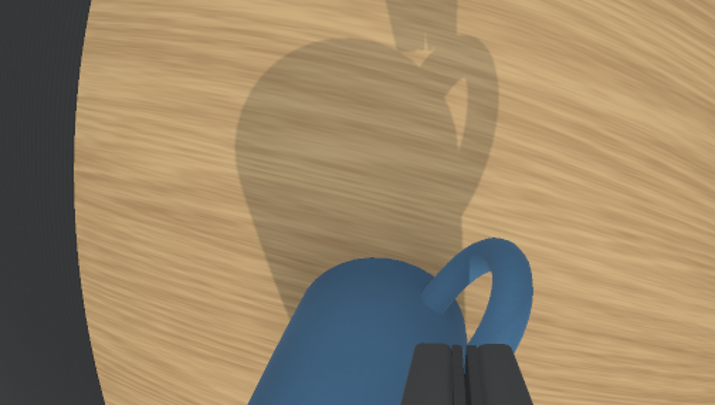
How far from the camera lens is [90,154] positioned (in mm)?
166

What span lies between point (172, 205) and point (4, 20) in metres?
1.787

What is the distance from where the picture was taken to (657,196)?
0.133m

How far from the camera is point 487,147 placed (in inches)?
5.51

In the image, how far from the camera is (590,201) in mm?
138

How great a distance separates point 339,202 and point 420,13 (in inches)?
2.84

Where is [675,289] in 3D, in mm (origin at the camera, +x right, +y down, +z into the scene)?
(135, 35, 141)

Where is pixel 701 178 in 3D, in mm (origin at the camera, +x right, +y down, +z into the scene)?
(134, -13, 127)

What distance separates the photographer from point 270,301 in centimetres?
17.1

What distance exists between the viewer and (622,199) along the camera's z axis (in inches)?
5.35

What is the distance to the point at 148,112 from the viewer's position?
15.6 centimetres

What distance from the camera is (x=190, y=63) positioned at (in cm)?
14.8

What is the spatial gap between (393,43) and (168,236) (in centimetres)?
11.9

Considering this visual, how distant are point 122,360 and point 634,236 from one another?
0.844ft
